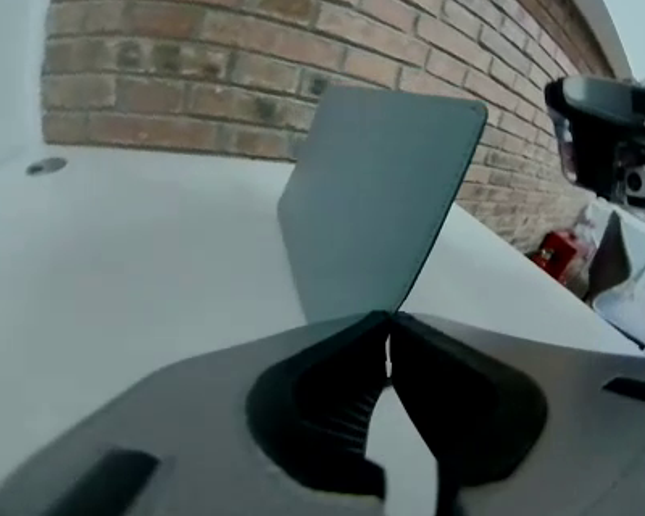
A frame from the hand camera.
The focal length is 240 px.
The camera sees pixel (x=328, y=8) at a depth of 10.7 inches.
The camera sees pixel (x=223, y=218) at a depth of 10.8 inches.
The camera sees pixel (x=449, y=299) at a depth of 9.1 inches.
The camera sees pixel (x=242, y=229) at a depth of 10.5 inches.
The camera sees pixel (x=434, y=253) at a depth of 11.4 inches.
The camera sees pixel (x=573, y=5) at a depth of 8.8 inches.
